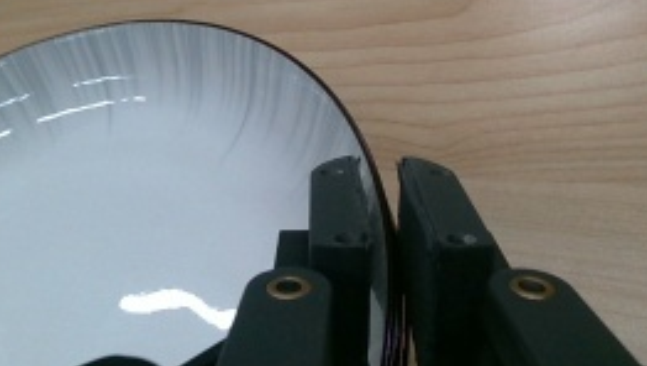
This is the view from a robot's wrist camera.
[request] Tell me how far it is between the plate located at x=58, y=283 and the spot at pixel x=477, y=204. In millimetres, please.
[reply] roughly 127 mm
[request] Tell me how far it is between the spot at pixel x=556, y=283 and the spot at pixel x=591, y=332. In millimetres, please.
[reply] roughly 10 mm
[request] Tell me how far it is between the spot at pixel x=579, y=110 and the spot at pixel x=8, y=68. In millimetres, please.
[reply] roughly 179 mm
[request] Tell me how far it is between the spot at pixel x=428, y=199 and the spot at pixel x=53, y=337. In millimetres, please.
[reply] roughly 121 mm
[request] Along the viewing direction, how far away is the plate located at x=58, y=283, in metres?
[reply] Depth: 0.164 m.
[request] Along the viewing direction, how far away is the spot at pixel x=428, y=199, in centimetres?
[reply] Somewhere near 8.4 cm.
